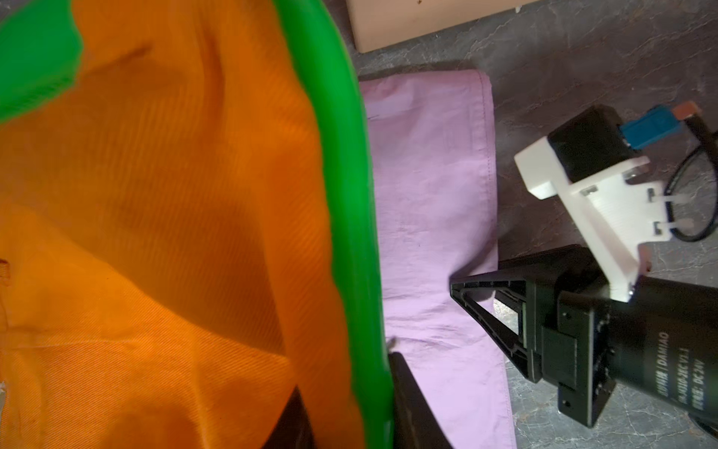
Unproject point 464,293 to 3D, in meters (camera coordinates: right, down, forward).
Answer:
(0.085, 0.053, 0.199)

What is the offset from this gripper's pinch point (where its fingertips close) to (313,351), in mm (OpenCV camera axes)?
(-12, -18, -29)

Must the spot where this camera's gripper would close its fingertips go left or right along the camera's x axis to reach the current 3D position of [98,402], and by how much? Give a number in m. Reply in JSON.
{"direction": "left", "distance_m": 0.135}

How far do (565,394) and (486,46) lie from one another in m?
0.236

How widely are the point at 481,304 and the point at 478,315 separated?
0.035 m

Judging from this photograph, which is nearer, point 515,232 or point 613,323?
point 613,323

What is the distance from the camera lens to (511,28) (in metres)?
0.205

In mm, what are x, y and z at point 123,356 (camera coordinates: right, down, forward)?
(-122, 66, 131)

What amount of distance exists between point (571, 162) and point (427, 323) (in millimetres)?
160

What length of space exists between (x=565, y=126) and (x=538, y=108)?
90mm

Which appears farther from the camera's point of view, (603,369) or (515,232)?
(515,232)

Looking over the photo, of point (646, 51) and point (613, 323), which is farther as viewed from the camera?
point (646, 51)

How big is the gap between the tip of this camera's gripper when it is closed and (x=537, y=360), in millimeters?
127

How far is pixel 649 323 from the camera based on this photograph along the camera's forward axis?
119mm

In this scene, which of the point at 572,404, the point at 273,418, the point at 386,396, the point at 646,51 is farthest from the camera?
the point at 646,51

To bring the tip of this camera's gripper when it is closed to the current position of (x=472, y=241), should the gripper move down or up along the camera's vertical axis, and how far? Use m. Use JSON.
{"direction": "up", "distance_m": 0.035}

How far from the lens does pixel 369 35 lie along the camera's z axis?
7.58 inches

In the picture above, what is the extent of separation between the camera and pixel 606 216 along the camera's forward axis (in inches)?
5.18

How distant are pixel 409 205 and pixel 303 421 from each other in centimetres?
16.5

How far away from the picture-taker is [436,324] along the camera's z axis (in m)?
0.233

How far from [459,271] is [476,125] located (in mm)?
113

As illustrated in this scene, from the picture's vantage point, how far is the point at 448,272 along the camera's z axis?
21.1 centimetres

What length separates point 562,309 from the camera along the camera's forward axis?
0.438ft

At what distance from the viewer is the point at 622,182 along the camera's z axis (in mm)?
124

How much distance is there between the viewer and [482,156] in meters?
0.203

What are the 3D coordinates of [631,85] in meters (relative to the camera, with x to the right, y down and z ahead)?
(0.224, -0.105, 0.204)

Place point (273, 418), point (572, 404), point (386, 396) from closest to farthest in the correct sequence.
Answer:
point (386, 396)
point (273, 418)
point (572, 404)
